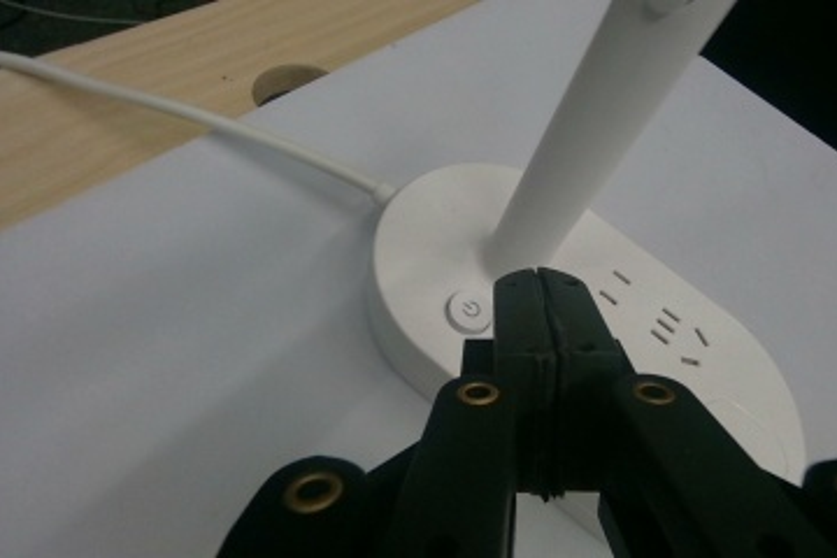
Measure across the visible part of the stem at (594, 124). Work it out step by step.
Physical size ≈ 2.0 cm
Edge pixels: (561, 100), (627, 147)
Apparent size = √((627 - 561)² + (147 - 100)²) = 81 px
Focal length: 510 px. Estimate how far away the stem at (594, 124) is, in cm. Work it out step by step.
Distance = focal length × physical size / apparent size = 510 × 2.0 / 81 = 12.6 cm
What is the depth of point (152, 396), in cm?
15.9
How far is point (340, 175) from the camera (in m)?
0.21
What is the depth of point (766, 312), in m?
0.26
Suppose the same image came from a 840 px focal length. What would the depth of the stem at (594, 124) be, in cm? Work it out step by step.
Distance = focal length × physical size / apparent size = 840 × 2.0 / 81 = 20.7 cm
